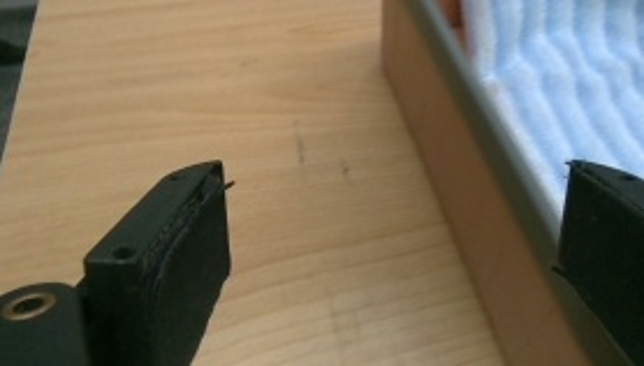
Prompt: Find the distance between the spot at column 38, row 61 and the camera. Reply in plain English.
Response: 12.1in.

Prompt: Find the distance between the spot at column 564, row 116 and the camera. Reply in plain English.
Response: 9.4in.

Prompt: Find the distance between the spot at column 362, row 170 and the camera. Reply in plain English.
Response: 10.0in.

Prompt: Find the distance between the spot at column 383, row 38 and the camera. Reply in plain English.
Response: 11.0in.

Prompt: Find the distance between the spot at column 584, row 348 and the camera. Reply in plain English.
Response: 4.8in.

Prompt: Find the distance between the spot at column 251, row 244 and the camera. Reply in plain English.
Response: 9.0in.

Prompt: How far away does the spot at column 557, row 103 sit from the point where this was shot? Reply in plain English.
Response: Maybe 9.6in.

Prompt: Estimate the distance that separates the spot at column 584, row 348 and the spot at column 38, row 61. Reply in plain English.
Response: About 12.7in.

